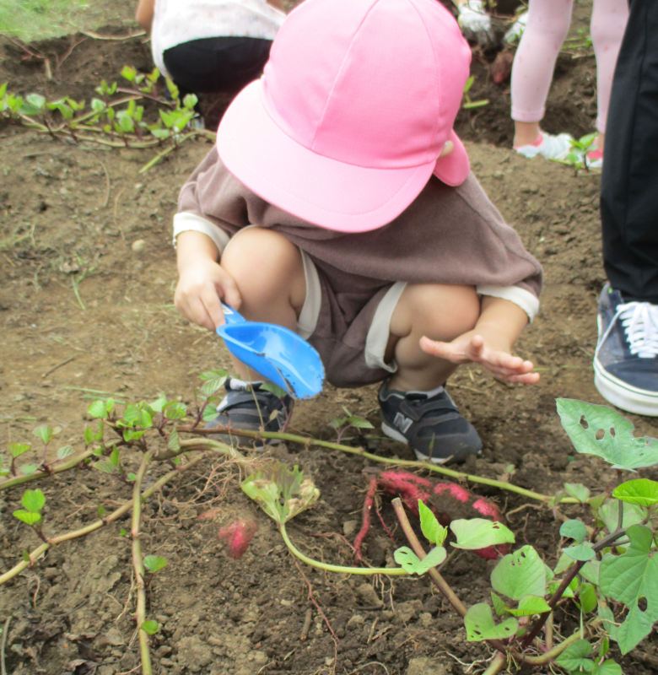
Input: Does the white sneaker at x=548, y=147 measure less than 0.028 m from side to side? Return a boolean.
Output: False
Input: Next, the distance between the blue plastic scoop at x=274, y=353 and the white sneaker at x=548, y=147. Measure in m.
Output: 1.143
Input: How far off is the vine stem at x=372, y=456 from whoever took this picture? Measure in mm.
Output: 1128
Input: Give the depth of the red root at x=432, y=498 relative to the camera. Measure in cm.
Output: 107.8
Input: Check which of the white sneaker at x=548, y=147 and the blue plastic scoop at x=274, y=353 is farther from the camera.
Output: white sneaker
